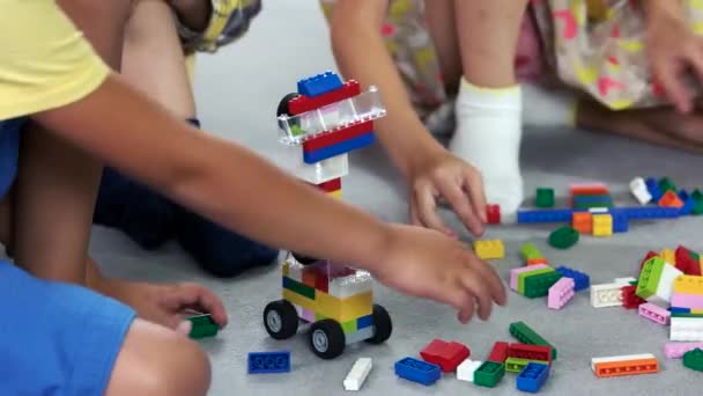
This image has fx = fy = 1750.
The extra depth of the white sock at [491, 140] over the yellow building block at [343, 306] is 0.27 metres.
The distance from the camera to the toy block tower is 1.31 metres.
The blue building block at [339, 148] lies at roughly 1.30 metres from the camera.
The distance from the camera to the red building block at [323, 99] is 1.29 metres.
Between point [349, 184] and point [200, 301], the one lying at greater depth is point [349, 184].
